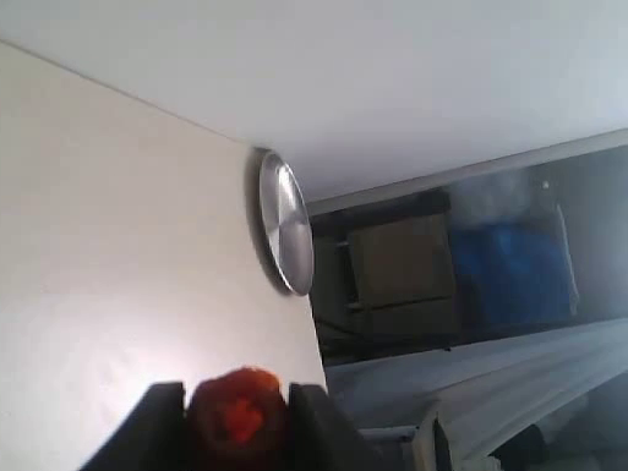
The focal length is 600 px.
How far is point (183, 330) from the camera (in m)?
0.529
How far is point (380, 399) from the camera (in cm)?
221.8
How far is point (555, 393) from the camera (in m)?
2.104
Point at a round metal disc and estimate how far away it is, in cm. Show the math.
Position in the image: (283, 213)
Opposite edges: (268, 152), (303, 294)
Apparent size = √((303 − 268)² + (294 − 152)²) = 146 px
Actual size ≈ 20.9 cm
Distance from the camera = focal length × actual size / apparent size = 600 × 20.9 / 146 = 85.9 cm
